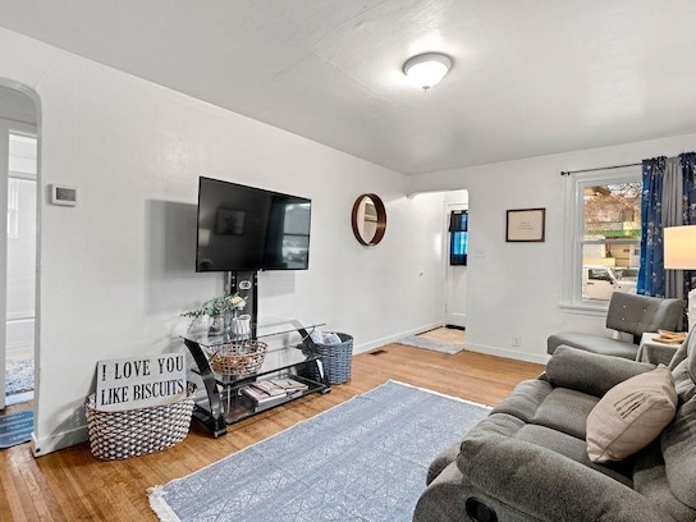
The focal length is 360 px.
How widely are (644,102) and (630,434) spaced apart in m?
2.64

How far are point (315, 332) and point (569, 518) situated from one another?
2.69m

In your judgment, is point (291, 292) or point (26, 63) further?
point (291, 292)

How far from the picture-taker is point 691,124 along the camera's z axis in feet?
10.5

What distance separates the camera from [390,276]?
4928 mm

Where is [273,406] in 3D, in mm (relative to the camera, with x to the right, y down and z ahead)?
(-579, 1110, 2776)

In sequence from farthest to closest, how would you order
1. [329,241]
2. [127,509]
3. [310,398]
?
1. [329,241]
2. [310,398]
3. [127,509]

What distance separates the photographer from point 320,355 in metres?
3.30

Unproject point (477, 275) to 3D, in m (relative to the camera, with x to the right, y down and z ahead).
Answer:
(1.64, 0.18, 4.72)

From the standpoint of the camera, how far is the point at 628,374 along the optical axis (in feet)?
6.03

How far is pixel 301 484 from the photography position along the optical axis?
1887 mm

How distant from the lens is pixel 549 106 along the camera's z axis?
282 cm

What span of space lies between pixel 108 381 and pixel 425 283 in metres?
4.43

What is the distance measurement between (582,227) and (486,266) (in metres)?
1.09

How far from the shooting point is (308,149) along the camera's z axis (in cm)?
366

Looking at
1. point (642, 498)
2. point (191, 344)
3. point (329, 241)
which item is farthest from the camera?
point (329, 241)

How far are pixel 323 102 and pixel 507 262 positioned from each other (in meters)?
3.00

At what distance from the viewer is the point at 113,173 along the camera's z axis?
2282 millimetres

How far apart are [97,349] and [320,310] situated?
204 cm

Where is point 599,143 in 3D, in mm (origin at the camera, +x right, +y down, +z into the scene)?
(2512, -1177, 3749)

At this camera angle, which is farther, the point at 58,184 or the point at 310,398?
the point at 310,398

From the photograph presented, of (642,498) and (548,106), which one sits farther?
(548,106)

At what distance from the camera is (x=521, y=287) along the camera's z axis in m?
4.39
